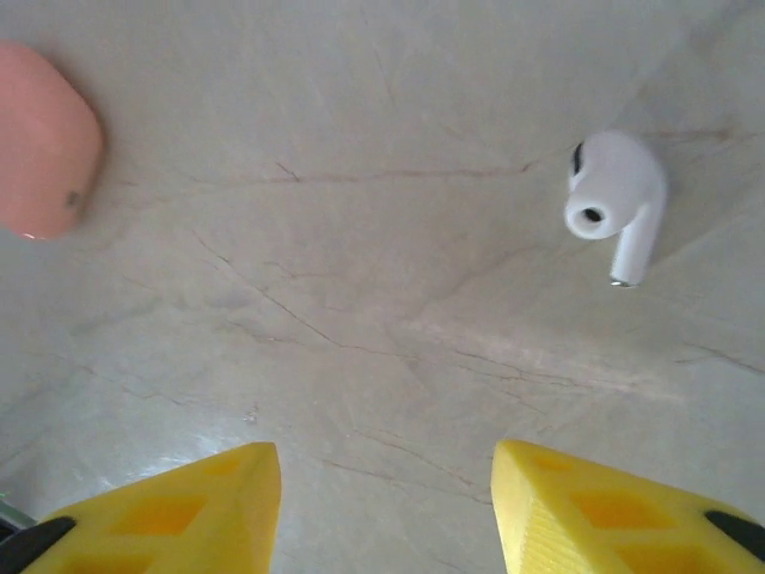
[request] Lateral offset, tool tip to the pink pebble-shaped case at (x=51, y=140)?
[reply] 3.9 inches to the left
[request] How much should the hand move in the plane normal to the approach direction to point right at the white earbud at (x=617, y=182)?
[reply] 1.8 inches to the right; 2.0 inches up
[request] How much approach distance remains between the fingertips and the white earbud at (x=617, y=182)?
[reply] approximately 0.9 inches
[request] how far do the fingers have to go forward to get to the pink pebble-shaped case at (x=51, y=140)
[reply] approximately 2.9 inches
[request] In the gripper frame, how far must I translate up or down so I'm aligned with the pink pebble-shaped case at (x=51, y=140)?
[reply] 2.0 inches up
